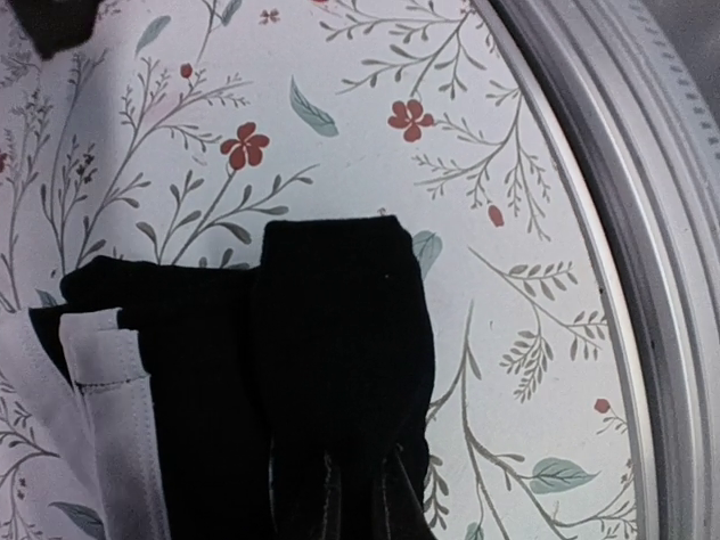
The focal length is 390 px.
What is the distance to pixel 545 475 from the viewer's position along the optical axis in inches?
4.72

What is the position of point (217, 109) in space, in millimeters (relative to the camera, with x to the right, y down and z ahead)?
(-54, -61, 133)

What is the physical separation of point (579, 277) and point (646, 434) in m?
0.096

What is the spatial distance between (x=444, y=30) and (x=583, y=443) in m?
0.187

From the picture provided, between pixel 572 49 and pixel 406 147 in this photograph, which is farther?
pixel 572 49

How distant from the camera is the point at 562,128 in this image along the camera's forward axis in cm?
17.4

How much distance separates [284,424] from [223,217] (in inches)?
2.83

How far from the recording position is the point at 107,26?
0.446 ft

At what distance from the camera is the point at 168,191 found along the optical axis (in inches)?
4.89

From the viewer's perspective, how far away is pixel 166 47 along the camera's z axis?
136mm

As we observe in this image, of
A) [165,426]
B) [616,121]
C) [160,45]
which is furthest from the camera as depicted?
[616,121]

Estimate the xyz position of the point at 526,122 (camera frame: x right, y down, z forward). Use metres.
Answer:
(0.072, -0.063, 0.148)

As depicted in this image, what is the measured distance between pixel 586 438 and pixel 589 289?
5.9 centimetres

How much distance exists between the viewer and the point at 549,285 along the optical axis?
0.440 ft

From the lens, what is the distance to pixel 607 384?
0.130 metres

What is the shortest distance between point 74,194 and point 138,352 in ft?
0.263

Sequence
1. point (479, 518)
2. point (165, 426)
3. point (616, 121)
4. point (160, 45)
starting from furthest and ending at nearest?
point (616, 121)
point (160, 45)
point (479, 518)
point (165, 426)

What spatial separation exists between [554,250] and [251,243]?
0.112 m

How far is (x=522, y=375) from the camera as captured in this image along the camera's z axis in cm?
12.6

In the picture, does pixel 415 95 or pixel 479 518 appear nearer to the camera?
pixel 479 518

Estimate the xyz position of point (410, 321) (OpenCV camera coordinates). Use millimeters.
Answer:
(13, 13, 95)

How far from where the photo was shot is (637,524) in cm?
11.9

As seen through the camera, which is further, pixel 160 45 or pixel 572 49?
pixel 572 49
